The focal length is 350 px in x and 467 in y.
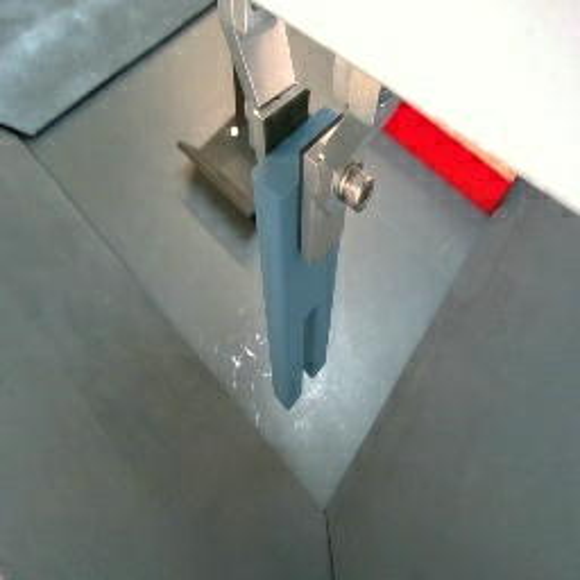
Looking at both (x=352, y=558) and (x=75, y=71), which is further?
(x=75, y=71)

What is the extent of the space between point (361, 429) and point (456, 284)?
0.557 ft

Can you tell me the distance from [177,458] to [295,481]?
111 millimetres

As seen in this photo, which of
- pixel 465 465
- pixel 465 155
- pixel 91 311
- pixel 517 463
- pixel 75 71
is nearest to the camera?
pixel 517 463

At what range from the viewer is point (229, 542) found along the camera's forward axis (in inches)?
9.70

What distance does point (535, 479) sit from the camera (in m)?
0.232

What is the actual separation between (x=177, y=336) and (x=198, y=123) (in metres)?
0.242

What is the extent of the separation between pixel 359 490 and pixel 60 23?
566 millimetres

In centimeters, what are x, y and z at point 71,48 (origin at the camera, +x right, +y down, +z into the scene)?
(-29.0, -24.7, 47.8)

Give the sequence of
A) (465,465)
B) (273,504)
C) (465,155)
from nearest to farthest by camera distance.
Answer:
(465,465), (273,504), (465,155)

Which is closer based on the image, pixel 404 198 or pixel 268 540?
pixel 268 540

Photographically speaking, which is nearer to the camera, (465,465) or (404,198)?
(465,465)

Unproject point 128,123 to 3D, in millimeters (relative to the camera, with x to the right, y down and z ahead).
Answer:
(-214, -172, 483)

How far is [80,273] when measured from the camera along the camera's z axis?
0.346 meters

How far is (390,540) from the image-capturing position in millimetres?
263

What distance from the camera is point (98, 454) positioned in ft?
0.781

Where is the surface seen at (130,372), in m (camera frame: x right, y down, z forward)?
(-0.130, 0.053, 0.299)

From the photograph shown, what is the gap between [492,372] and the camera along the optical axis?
0.301 metres

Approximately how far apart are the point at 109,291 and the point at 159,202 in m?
0.120

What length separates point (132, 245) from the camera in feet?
1.361

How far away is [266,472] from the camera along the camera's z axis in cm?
30.8

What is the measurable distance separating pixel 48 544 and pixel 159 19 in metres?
0.541

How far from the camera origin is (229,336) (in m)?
0.380
